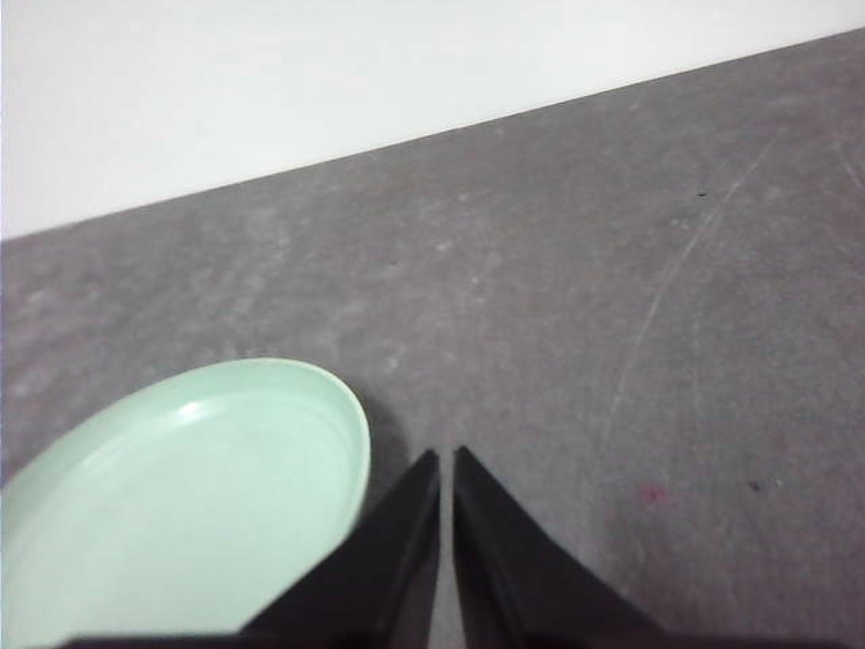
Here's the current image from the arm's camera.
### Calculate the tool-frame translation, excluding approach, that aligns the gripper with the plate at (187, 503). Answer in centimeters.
Shift 12.8 cm left and 12.2 cm down.

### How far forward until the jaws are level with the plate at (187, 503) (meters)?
That'd be 0.148 m.

